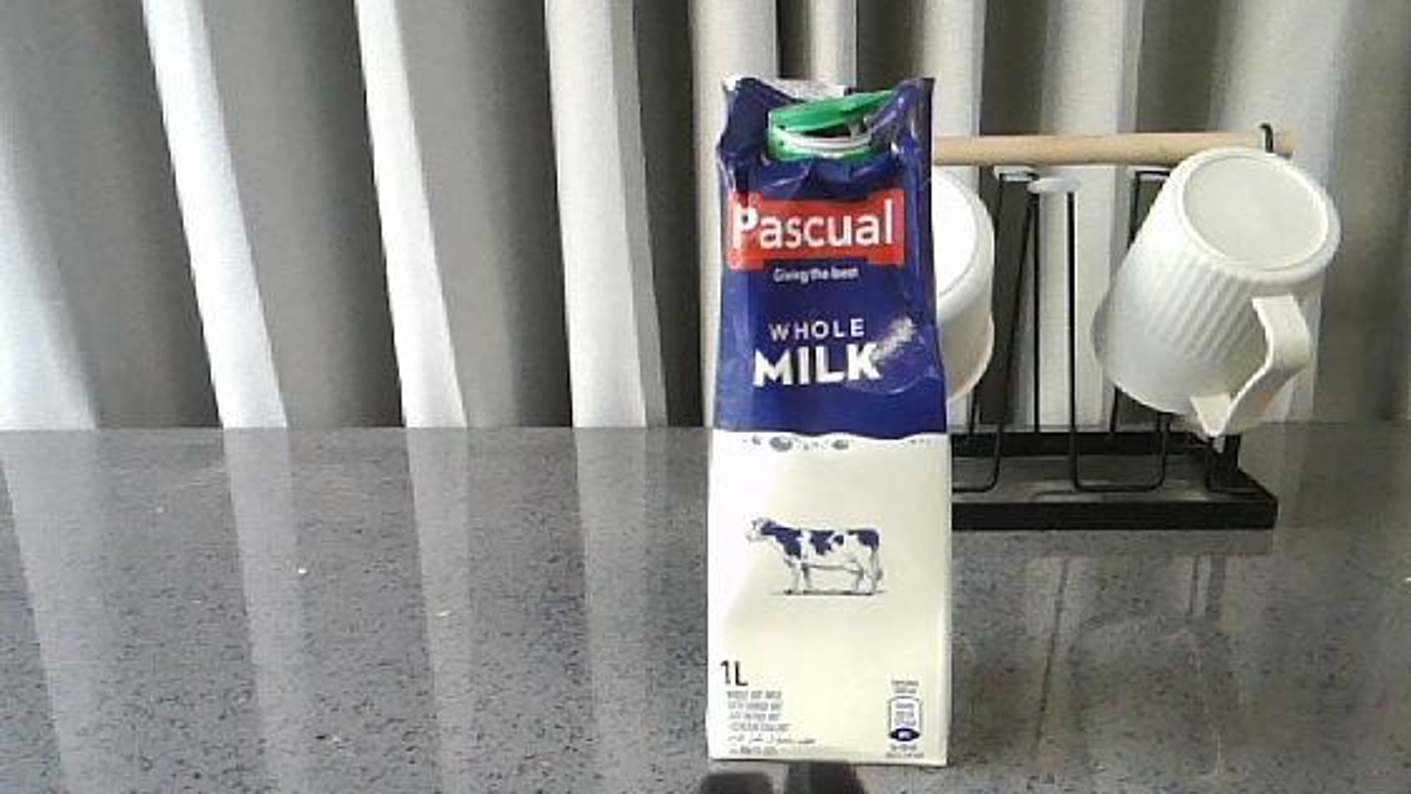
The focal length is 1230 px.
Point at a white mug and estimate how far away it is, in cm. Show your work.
Position in the image: (1201, 335)
Opposite edges: (1135, 242), (1305, 327)
Span in the image = √((1305 - 1135)² + (327 - 242)²) = 190 px
Physical span ≈ 8.2 cm
Distance = focal length × physical span / span in the image = 1230 × 8.2 / 190 = 53.1 cm
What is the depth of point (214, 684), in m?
0.451
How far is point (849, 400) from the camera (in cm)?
34.7
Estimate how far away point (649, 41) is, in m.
0.705
